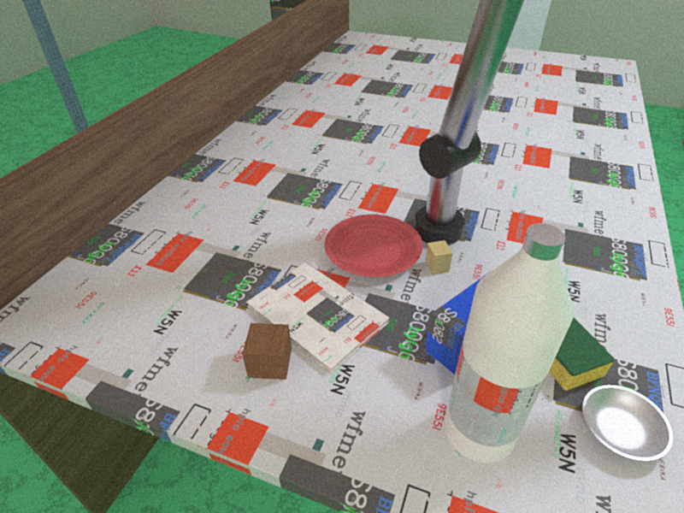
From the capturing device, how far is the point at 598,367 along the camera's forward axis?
2.050 ft

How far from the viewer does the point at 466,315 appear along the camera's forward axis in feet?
2.077

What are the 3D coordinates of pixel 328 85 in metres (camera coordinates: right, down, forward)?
(-0.040, -0.518, 1.442)

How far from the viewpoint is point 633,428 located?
1.940 feet

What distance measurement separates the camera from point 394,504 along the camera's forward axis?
0.532 meters

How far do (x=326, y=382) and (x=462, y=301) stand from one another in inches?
8.52

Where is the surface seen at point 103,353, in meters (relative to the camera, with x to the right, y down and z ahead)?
(-0.347, 0.141, 0.695)

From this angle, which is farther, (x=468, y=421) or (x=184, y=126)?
(x=184, y=126)

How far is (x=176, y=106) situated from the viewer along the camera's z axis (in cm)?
103.6

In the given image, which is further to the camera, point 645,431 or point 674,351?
point 674,351

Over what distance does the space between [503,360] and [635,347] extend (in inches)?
14.62

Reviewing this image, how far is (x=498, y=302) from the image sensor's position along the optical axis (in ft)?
1.386

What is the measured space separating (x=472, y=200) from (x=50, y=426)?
936 mm

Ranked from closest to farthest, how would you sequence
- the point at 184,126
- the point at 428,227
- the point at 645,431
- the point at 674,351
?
the point at 645,431 → the point at 674,351 → the point at 428,227 → the point at 184,126

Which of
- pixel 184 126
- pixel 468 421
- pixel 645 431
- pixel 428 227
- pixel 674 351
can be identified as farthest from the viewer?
pixel 184 126

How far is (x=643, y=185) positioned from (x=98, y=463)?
4.369ft

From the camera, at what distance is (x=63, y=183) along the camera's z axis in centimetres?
81.7

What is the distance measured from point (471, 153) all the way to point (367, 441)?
18.50 inches

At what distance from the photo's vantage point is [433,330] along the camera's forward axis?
65.0cm

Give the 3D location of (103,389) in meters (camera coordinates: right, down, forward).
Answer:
(-0.324, 0.181, 0.649)

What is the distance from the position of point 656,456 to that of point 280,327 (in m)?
0.476

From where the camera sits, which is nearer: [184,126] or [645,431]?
[645,431]

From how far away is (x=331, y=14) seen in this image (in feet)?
5.476
